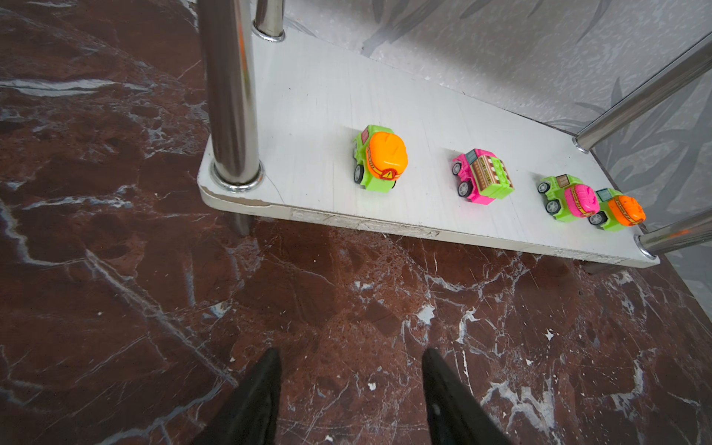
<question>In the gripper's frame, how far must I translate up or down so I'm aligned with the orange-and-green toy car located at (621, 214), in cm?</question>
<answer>down by 2.4</answer>
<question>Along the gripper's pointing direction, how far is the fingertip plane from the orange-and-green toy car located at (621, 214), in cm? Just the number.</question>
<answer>17.4</answer>
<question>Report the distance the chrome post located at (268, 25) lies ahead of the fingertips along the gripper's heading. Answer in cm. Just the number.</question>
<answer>21.5</answer>
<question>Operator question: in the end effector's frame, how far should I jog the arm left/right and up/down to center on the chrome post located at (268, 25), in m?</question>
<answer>left by 0.075 and up by 0.134</answer>
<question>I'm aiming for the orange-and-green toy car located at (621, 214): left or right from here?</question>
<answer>right</answer>
